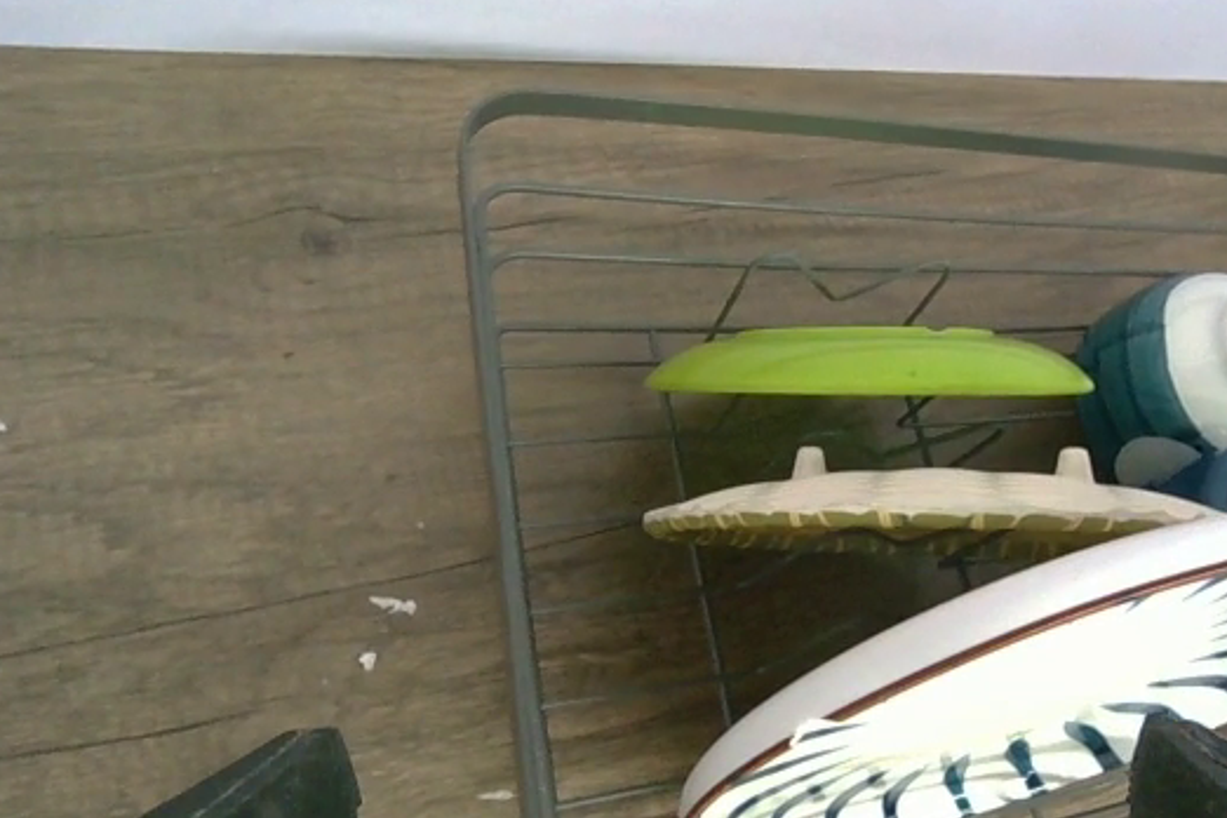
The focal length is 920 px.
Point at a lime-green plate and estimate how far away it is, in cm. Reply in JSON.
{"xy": [776, 360], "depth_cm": 26.1}
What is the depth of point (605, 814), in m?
0.30
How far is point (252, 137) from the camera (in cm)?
35.7
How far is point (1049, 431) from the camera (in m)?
0.43
